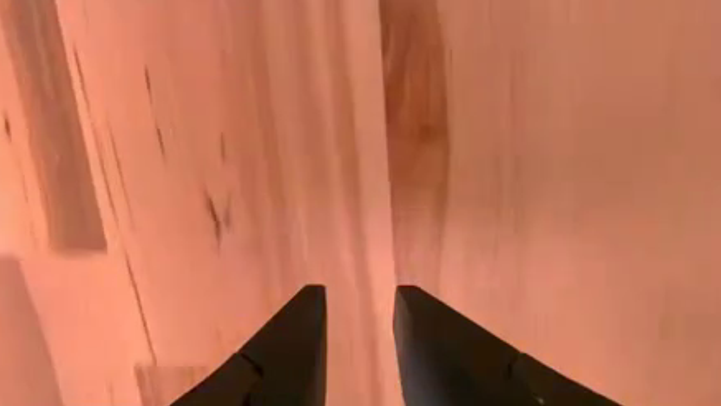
i need the depth for pixel <89, 329>
Answer in centimeters. No need to be exact. Spell it out.
Seventeen centimetres

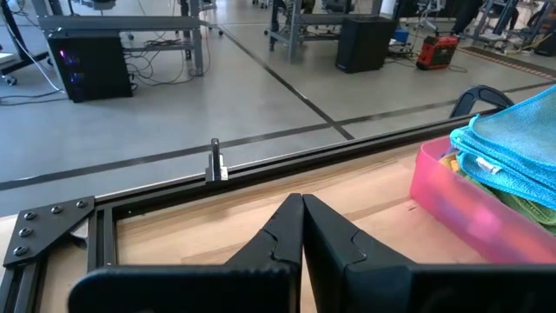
i need the depth for pixel <417, 24>
Answer in centimeters. No need to be exact. Spell it out.
Four hundred thirty-six centimetres

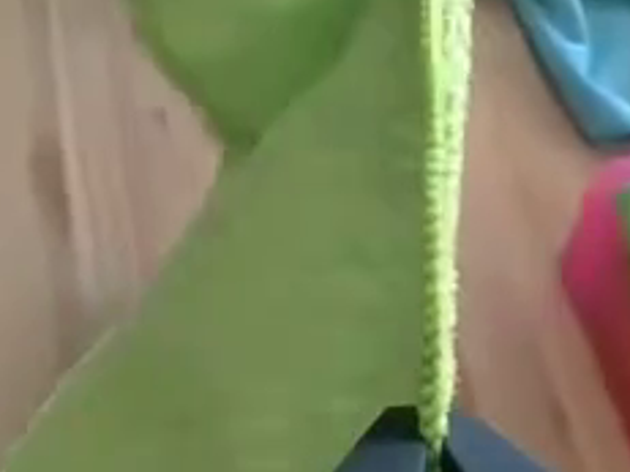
i need the depth for pixel <538, 413>
Answer in centimeters. No need to be exact. Spell it out.
Forty-two centimetres

